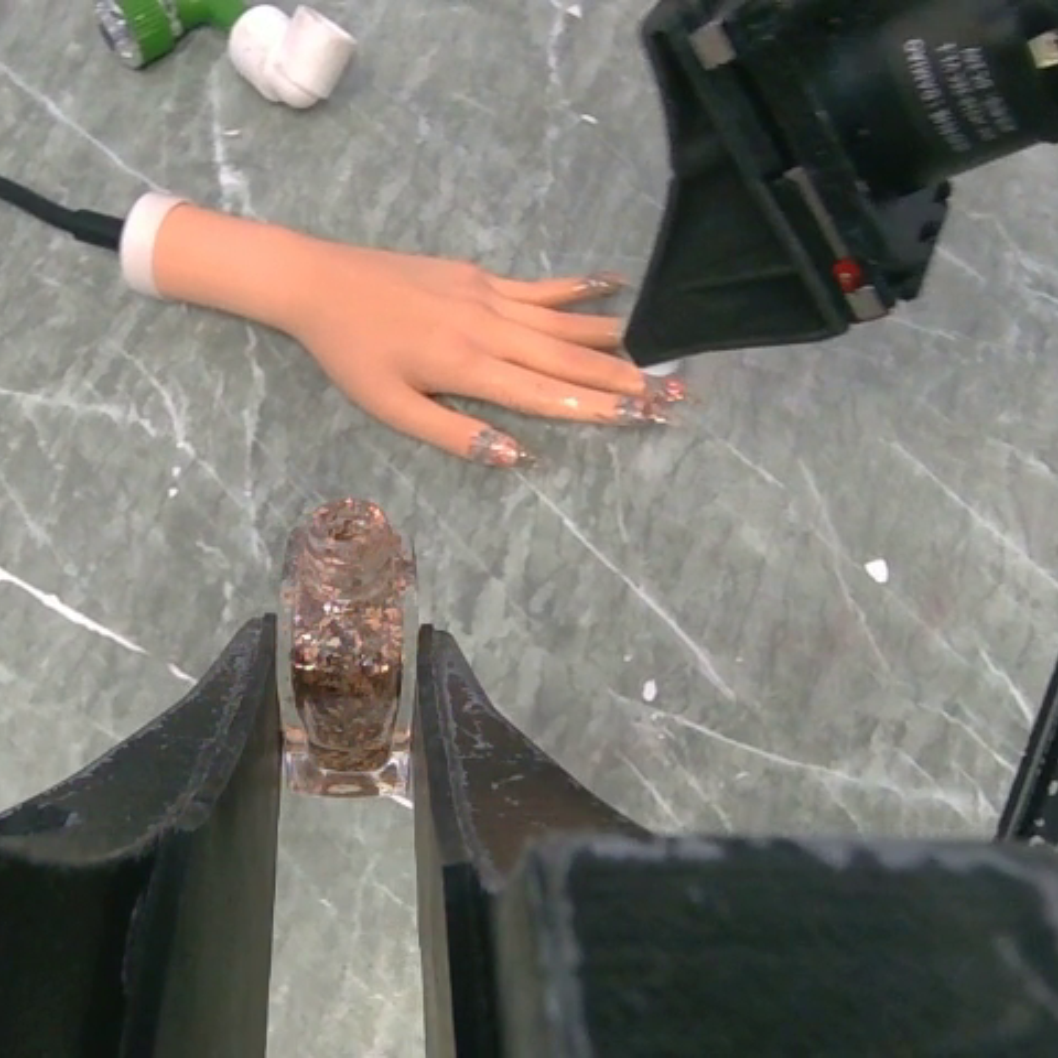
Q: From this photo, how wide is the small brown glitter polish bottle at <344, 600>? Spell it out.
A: nineteen millimetres
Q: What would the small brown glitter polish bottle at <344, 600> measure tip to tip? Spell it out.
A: forty-seven millimetres
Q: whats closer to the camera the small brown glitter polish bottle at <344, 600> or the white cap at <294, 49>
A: the small brown glitter polish bottle
